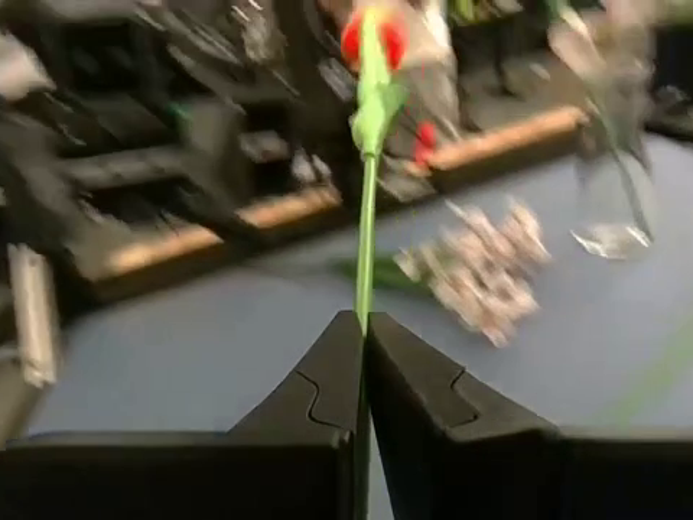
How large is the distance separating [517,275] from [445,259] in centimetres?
5.8

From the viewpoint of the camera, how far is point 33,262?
480mm

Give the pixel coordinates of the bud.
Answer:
(370,35)

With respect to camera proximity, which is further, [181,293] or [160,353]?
[181,293]

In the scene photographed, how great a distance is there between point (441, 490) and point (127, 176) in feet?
0.740

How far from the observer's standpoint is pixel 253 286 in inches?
19.84

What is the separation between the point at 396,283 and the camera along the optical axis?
1.411 ft

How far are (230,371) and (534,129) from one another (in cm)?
56.5

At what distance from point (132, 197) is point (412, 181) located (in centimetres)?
40.6

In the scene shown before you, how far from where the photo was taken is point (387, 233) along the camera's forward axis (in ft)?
1.773

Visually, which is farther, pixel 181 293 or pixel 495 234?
pixel 181 293

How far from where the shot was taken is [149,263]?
0.586 meters

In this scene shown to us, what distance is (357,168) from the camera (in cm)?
54.1

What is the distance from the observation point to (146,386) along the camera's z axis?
1.275ft

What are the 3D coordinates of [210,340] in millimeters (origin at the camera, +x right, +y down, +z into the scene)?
(-126, 74, 429)

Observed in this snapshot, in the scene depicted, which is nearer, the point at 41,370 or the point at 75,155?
the point at 75,155

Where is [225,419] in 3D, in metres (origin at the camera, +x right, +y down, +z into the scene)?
(-0.086, 0.113, 0.330)

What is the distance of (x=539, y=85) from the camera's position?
171.20 inches
